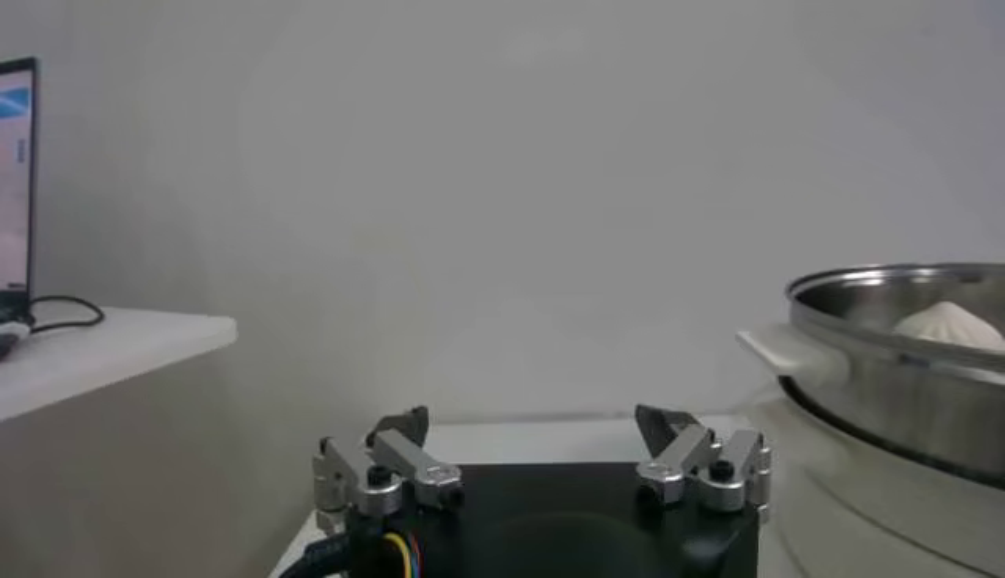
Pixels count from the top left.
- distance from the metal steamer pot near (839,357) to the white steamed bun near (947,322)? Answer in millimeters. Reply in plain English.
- Roughly 164 mm.
